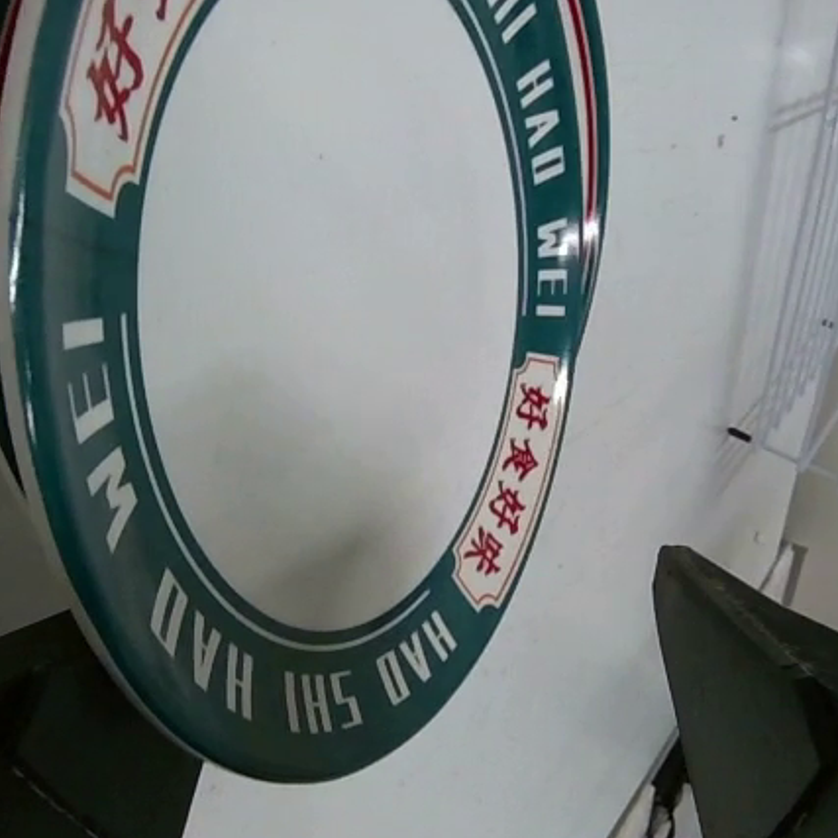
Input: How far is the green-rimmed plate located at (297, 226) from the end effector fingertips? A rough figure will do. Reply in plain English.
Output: Straight-line range from the fingertips to the green-rimmed plate located at (297, 226): 3 inches.
